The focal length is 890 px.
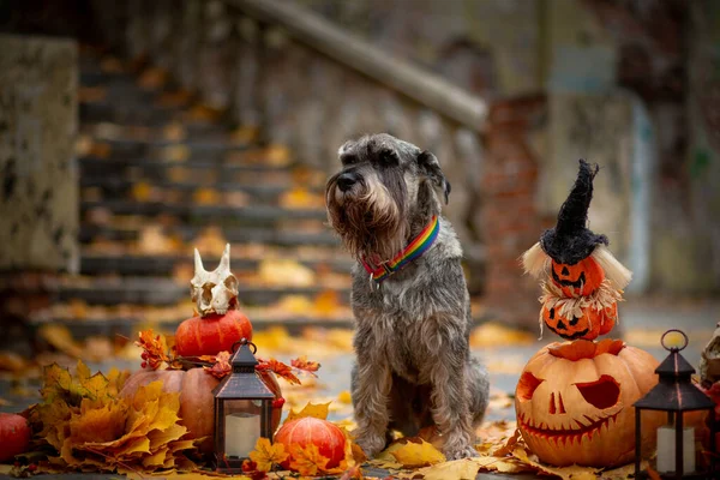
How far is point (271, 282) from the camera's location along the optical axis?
8328 mm

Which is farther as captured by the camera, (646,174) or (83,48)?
(646,174)

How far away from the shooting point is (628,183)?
796 cm

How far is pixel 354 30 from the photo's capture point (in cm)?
1499

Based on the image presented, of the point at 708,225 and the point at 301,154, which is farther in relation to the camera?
the point at 708,225

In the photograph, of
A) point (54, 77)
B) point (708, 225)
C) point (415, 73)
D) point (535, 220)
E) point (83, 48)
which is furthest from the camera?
point (708, 225)

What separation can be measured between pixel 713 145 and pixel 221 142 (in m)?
9.36

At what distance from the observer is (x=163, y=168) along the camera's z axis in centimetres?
930

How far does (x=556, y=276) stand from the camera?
3607mm

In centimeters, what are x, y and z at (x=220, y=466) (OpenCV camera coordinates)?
(-55, 89, 348)

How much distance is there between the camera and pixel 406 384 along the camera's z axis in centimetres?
424

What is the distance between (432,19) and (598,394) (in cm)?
1257

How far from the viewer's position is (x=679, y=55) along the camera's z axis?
15828mm

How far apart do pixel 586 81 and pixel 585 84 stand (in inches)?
2.1

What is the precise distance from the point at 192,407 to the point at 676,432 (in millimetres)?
1887

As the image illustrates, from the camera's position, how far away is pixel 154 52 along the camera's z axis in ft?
36.7

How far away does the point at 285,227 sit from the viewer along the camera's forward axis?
9.14 metres

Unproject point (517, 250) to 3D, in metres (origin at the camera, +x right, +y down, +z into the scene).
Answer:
(1.50, 0.10, 8.43)

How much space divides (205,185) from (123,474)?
6.00m

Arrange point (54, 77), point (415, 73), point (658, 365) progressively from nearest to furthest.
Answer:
point (658, 365) → point (54, 77) → point (415, 73)

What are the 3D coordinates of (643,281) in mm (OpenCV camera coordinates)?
(4893, 714, 15312)

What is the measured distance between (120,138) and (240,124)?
1.47 m

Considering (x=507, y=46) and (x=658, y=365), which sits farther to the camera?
(x=507, y=46)
